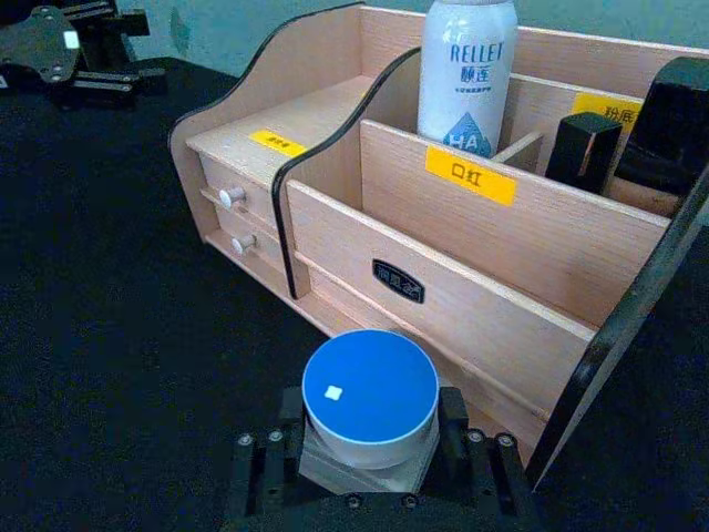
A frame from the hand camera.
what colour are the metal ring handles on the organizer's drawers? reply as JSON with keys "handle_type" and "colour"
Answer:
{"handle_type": "round knobs, not rings", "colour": "white"}
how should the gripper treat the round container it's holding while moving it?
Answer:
keep it upright, grip gently
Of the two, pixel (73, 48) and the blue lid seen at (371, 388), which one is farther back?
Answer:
Pixel (73, 48).
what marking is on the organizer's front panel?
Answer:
dark plaque with light lettering
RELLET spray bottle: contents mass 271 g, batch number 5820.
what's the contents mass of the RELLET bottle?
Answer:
The RELLET bottle's contents mass is 271 g.
